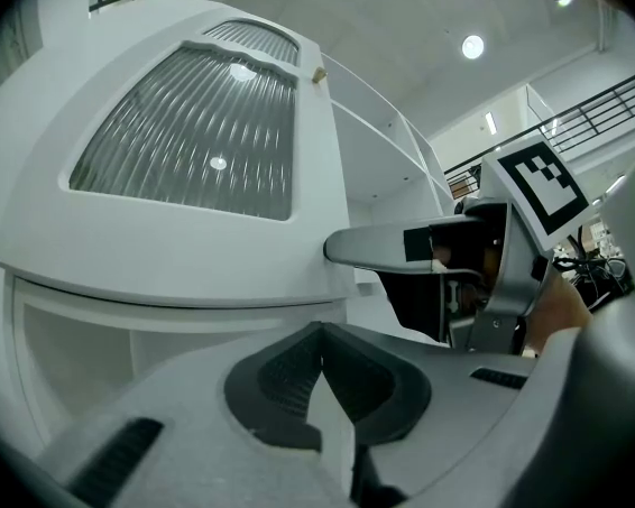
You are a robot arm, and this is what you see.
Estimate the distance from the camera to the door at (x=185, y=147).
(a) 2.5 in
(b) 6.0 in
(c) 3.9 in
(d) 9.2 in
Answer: c
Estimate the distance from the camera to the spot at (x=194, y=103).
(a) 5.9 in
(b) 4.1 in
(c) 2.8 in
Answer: b
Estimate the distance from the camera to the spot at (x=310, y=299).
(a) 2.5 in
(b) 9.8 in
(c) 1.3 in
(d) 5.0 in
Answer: d
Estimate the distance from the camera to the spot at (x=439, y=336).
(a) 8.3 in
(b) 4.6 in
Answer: b
